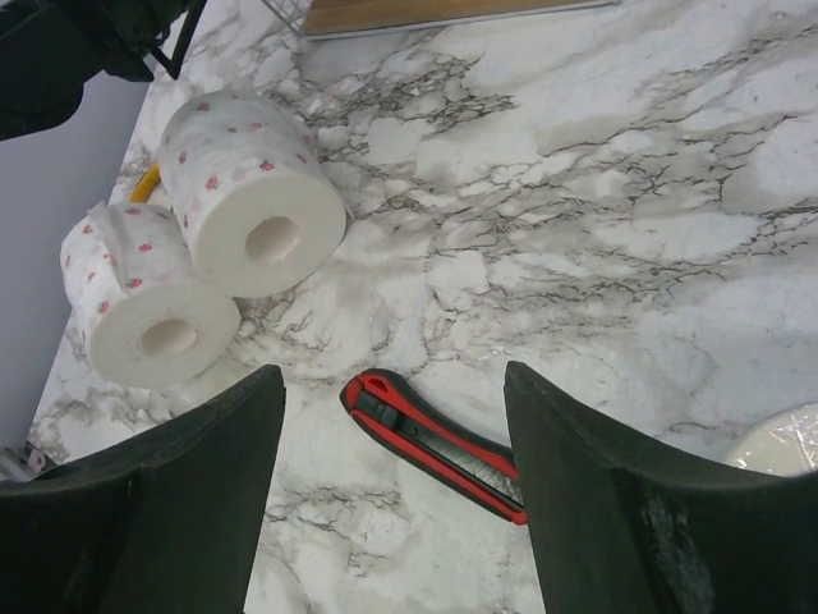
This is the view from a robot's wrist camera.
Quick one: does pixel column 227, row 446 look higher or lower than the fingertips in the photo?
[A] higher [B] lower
[B] lower
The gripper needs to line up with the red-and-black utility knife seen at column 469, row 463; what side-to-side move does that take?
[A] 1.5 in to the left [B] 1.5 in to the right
[B] 1.5 in to the right
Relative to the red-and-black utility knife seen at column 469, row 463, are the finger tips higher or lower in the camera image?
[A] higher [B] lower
[A] higher
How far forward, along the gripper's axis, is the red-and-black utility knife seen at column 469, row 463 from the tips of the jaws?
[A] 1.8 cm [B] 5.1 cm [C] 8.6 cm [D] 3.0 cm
[D] 3.0 cm
